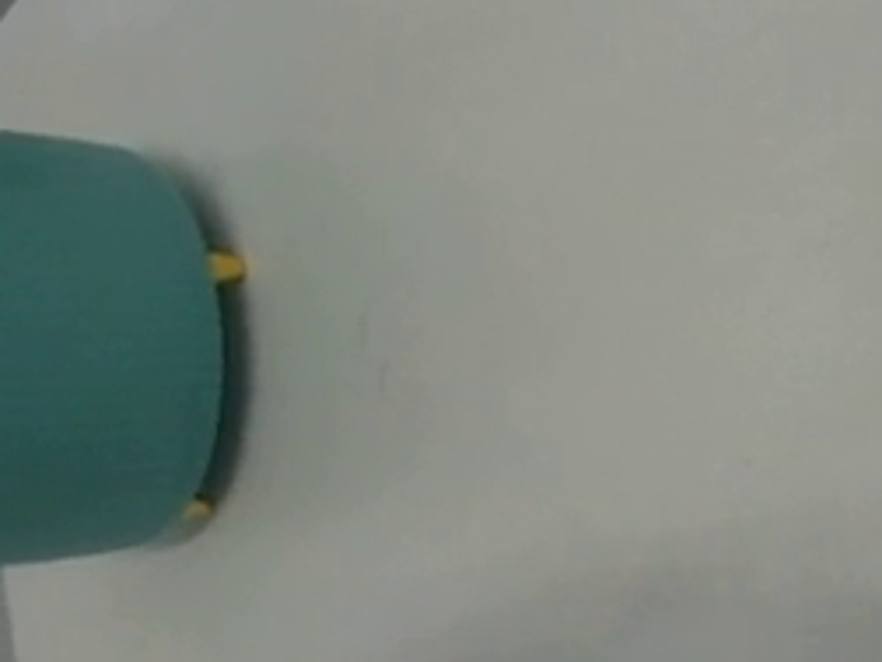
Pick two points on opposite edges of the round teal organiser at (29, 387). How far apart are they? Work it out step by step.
Actual size ≈ 13.8 cm
Opposite edges: (0, 562), (43, 137)
Size in the image = √((43 - 0)² + (562 - 137)²) = 427 px
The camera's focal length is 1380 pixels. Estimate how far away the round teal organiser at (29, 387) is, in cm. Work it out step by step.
Distance = focal length · actual size / size in the image = 1380 · 13.8 / 427 = 44.6 cm
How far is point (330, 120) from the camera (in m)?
0.420
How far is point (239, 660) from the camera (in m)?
0.492
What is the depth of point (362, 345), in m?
0.415
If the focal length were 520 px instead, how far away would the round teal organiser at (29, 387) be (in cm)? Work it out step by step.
Distance = focal length · actual size / size in the image = 520 · 13.8 / 427 = 16.8 cm
